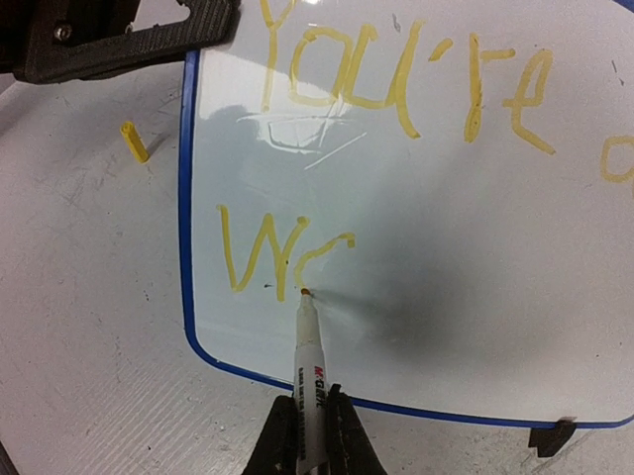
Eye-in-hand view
1. The surface at (597, 145) is less than 6 cm from camera, true?
No.
2. Estimate depth: the surface at (304, 56). [centimeters] No need to be exact.
Approximately 10 cm.
3. Which is further into the scene, the surface at (141, 384) or the surface at (416, 286)?
The surface at (141, 384).
4. Please tell me whether the surface at (161, 401) or the surface at (278, 288) is farther from the camera.
The surface at (161, 401).
5. Checking: how far is the surface at (259, 384) from my camera right now (centimeters)? No need to be exact.
Approximately 19 cm.
